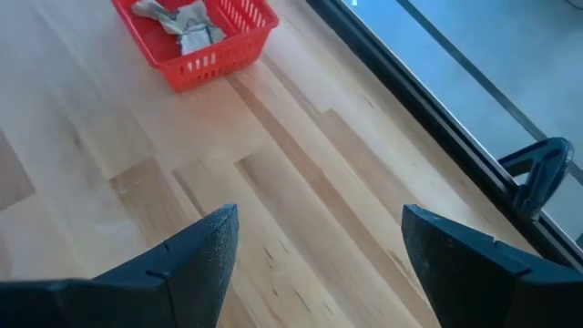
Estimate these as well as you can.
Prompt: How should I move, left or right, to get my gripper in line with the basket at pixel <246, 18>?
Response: left

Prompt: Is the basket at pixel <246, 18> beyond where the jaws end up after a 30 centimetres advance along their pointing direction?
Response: no

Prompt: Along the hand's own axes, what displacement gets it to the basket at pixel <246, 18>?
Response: left by 5.9 centimetres, up by 8.8 centimetres, forward by 22.0 centimetres

